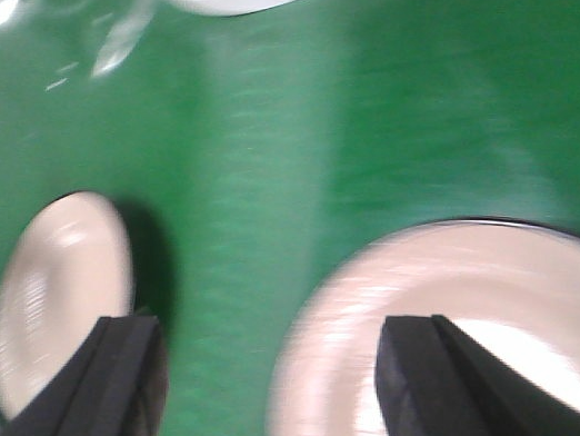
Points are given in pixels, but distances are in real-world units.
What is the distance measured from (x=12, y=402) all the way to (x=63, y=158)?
26.5 centimetres

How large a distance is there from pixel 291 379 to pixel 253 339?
76mm

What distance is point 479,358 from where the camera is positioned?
0.318 feet

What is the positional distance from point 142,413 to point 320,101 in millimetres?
340

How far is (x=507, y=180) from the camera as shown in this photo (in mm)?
318

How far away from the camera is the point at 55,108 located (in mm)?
664

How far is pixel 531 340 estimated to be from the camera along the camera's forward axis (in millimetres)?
266

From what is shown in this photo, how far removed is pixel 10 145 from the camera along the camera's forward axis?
71.7cm

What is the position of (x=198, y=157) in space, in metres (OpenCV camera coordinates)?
(-0.081, -0.054, 0.479)

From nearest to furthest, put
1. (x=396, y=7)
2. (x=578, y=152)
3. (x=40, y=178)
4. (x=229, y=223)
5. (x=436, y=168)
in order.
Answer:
(x=578, y=152)
(x=436, y=168)
(x=396, y=7)
(x=229, y=223)
(x=40, y=178)

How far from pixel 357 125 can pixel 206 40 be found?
20.3cm

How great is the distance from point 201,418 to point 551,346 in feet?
0.842

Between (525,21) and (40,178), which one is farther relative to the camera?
(40,178)

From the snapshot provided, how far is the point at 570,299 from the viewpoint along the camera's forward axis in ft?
0.821

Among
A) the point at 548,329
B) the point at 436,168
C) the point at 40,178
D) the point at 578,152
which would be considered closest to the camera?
the point at 548,329

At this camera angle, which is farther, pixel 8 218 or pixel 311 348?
pixel 8 218

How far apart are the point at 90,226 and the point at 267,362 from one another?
0.217 metres

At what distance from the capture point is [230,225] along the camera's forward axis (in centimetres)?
43.8

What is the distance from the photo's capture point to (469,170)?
332mm

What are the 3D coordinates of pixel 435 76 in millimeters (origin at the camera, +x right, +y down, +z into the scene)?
(93, -92, 360)

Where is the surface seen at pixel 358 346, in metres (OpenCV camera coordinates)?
(0.038, 0.073, 0.316)

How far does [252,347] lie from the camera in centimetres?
39.7

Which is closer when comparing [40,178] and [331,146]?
[331,146]
